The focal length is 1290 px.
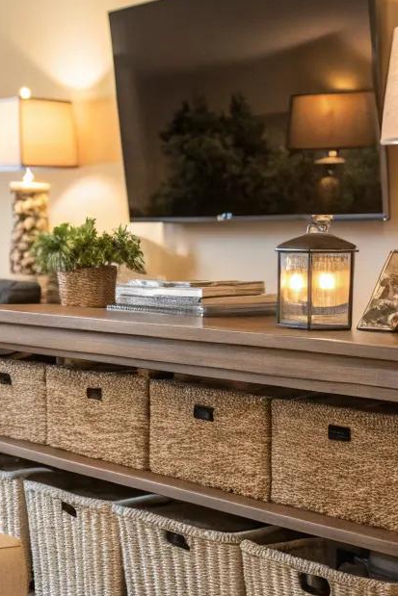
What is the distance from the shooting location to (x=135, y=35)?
370cm

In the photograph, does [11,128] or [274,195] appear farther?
[11,128]

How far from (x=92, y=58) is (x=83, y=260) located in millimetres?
1109

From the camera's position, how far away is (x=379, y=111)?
2949 millimetres

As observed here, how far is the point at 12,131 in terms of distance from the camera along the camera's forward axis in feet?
13.1

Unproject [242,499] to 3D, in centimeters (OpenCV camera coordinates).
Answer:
(9, 40, 257)

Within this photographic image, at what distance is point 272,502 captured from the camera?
2526mm

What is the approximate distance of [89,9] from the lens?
408 cm

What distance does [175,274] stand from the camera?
3713mm

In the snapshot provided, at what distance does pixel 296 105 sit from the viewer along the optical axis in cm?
316

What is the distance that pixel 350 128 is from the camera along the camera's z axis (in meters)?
3.02

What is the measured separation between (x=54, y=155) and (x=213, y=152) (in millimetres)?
749

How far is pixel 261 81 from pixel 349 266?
2.98 ft

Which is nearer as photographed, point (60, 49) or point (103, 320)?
point (103, 320)

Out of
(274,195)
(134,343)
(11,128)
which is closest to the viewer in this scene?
(134,343)

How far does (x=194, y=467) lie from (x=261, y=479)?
214 millimetres

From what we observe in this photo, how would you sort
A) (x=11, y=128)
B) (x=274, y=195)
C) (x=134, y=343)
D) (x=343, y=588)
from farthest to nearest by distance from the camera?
(x=11, y=128), (x=274, y=195), (x=134, y=343), (x=343, y=588)

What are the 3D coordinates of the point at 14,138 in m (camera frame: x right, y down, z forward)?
(-0.56, -0.49, 3.97)

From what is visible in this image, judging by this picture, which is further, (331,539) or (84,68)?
(84,68)

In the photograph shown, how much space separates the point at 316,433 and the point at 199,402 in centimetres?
35

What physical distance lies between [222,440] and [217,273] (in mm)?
1021

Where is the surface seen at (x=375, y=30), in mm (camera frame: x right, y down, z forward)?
(387, -589, 2934)

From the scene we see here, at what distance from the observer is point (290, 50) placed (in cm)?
317
